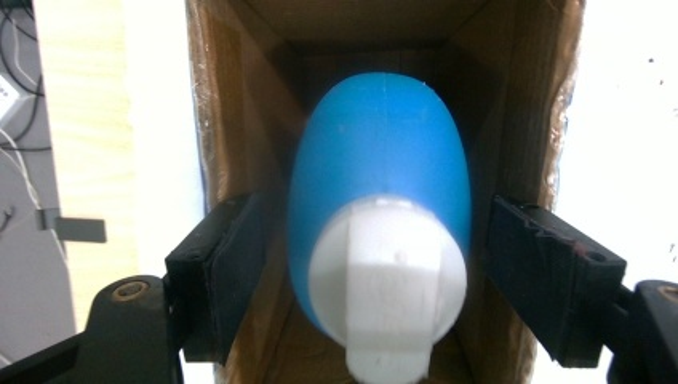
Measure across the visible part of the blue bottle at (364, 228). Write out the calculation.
Physical size ≈ 4.4 cm
Edges: (288, 228), (469, 228)
Size in the image = 469 − 288 = 181 px
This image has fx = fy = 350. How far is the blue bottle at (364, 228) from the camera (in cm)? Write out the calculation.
Distance from the camera = focal length × physical size ÷ size in the image = 350 × 4.4 ÷ 181 = 8.5 cm
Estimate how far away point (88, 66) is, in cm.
27.6
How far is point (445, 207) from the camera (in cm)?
8.3
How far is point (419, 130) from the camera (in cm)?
9.4
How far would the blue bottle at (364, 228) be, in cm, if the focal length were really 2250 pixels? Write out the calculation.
Distance from the camera = focal length × physical size ÷ size in the image = 2250 × 4.4 ÷ 181 = 54.7 cm
